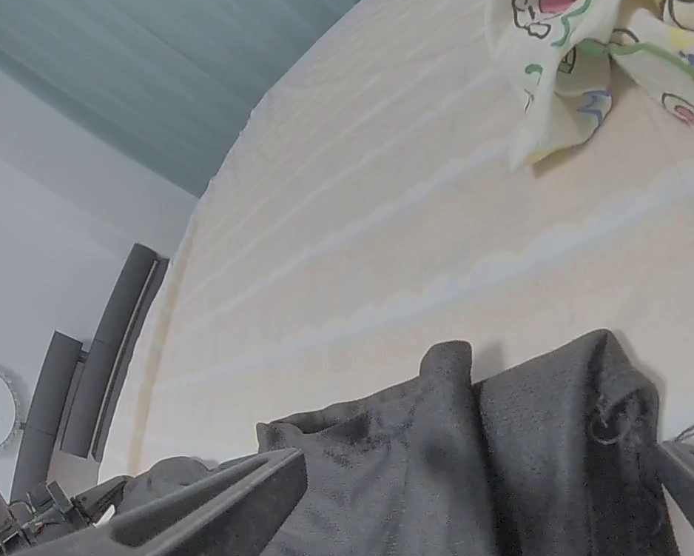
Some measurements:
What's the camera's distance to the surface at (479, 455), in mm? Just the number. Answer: 109
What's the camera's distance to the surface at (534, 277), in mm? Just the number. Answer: 135
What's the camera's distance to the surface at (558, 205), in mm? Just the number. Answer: 138
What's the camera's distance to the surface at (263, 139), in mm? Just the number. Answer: 839
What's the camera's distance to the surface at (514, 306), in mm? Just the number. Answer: 138
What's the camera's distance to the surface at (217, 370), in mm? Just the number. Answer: 395
